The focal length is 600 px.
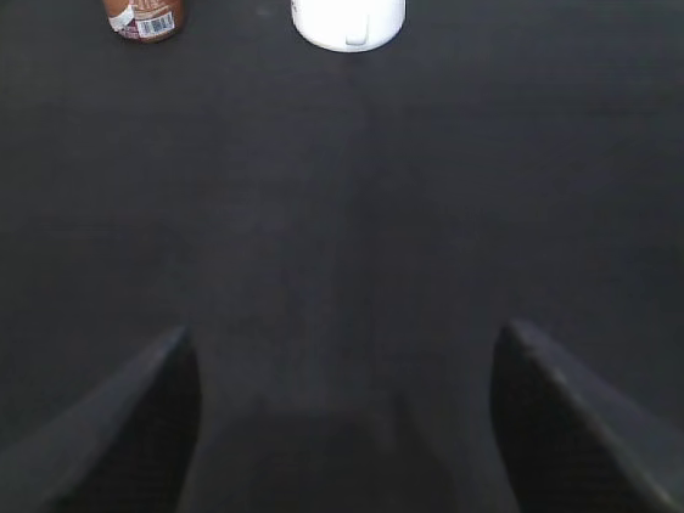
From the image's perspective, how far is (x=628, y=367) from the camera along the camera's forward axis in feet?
0.850

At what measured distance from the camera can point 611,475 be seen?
0.241ft

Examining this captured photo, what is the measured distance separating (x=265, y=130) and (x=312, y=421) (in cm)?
17.6

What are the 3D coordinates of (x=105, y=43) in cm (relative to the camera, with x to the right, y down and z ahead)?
(-15.6, -14.1, 39.8)

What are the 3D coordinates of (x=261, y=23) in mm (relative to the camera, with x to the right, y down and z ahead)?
(-56, -160, 411)

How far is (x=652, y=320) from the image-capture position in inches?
10.74

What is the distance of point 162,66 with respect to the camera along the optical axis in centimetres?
38.3

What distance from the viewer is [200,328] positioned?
0.892ft

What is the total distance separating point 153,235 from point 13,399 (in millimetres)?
95

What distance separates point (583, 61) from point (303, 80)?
18.1 centimetres

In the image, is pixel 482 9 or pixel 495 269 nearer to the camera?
pixel 495 269

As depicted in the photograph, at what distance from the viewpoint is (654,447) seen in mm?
73

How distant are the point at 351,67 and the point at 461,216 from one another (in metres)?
0.137

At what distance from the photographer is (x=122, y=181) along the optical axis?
32.5cm

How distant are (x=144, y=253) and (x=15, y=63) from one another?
18.8cm

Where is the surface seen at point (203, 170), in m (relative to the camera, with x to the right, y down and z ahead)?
(-0.076, -0.047, 0.329)

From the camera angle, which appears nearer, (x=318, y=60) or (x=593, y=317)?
(x=593, y=317)

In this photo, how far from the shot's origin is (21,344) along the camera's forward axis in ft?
0.881

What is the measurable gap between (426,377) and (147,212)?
16.5cm

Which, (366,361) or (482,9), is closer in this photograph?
(366,361)

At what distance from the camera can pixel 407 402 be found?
0.251 meters
